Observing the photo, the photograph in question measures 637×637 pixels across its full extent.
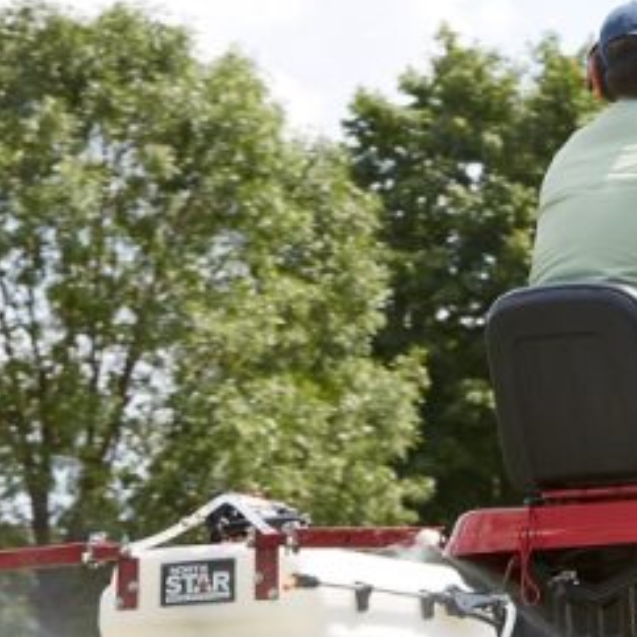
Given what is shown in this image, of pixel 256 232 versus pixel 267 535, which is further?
pixel 256 232

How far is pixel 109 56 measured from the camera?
41678 mm

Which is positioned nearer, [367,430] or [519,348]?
[519,348]

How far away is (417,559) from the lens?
346 inches

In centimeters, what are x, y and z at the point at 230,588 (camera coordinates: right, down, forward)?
(-26, 78, 807)

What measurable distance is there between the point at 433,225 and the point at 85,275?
38.5ft

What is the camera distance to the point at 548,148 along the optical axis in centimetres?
5060

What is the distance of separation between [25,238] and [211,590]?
3136 centimetres

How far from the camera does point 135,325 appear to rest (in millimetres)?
39947

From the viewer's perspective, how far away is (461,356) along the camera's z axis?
160 feet

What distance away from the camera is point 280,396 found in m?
39.3

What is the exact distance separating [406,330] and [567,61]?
6.35m

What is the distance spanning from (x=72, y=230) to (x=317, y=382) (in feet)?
16.2

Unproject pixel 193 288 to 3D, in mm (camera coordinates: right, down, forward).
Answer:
(-1803, -435, 40229)

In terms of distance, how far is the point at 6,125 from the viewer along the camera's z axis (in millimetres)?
40449

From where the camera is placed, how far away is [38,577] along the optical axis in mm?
36778

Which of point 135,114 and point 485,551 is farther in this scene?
point 135,114

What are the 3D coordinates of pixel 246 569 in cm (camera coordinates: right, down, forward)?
(-21, 73, 803)

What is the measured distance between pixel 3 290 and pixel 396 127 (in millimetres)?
13340

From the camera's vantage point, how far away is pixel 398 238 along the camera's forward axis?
1975 inches

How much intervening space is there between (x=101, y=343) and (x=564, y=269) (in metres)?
31.2
